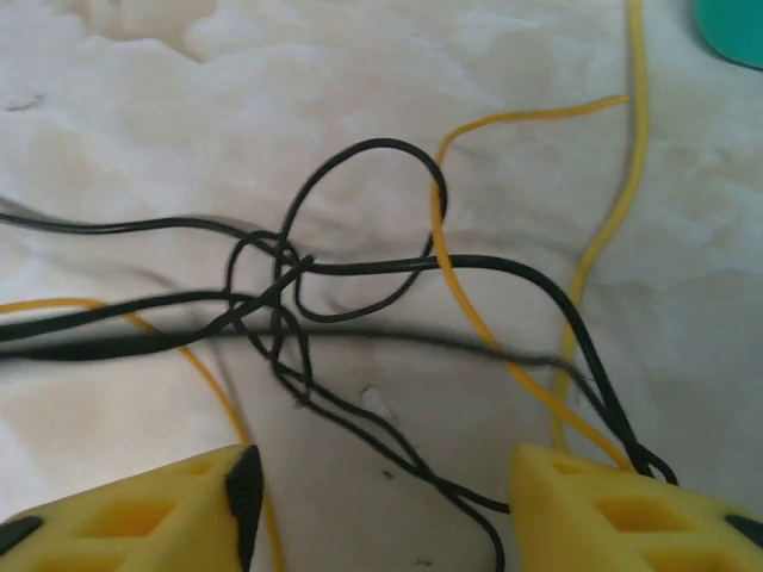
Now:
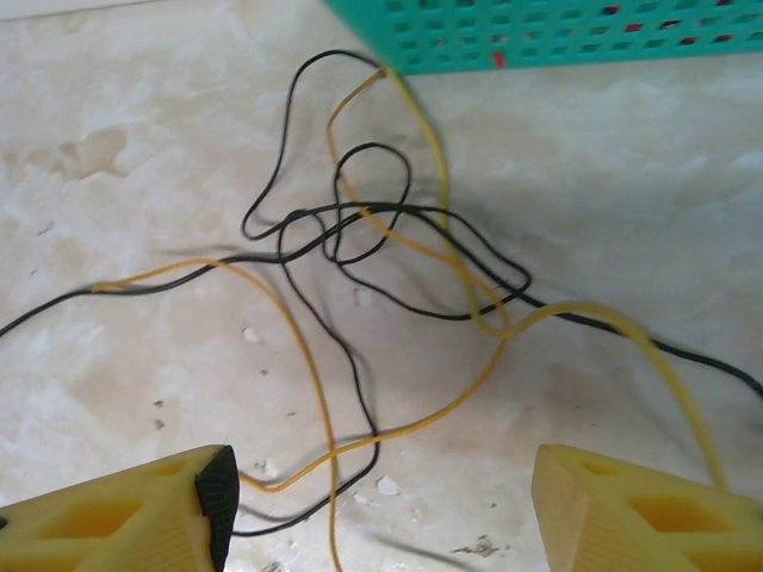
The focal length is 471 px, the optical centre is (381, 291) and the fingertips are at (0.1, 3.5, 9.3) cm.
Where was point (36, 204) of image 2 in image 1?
[20, 58]
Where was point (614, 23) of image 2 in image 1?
out of view
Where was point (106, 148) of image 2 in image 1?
[178, 8]
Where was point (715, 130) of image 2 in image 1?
out of view
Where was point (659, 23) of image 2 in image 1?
out of view
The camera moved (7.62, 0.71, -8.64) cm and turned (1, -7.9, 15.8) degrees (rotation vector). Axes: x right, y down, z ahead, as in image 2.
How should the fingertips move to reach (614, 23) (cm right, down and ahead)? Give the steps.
Match in image 1: out of view, so can't triangulate
Depth ~ 14.9 cm
Right of the camera ~ 7.5 cm
Down from the camera ~ -8.6 cm
From the fingertips = (right, down, depth) - fingertips = (7.5, -8.6, 14.9) - (0.1, 3.5, 9.3) = (7.4, -12.1, 5.6) cm
Between the fingers? no
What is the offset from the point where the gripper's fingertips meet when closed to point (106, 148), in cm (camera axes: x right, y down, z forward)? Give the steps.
Match in image 1: (178, 8)
Lens distortion: small
Without the rotation = (178, 8) rotated by (-1, 7.9, -15.8) degrees = (189, 87)
Disparity in x = 189 - 106 = 83 px
Pixels from centre = 189 - 381 = -192 px
Depth = (focal length * move right - pixels from centre * move ahead) / disparity = (471 * 7.62 - (-192) * (-8.64)) / 83 = (3589.02 - 1658.88) / 83 = 1930.14 / 83 = 23.3 cm
Right of the camera ~ -13.8 cm
Down from the camera ~ -7.2 cm
From the fingertips = (right, down, depth) - fingertips = (-13.8, -7.2, 23.3) - (0.1, 3.5, 9.3) = (-13.9, -10.7, 14.0) cm
Between the fingers? no
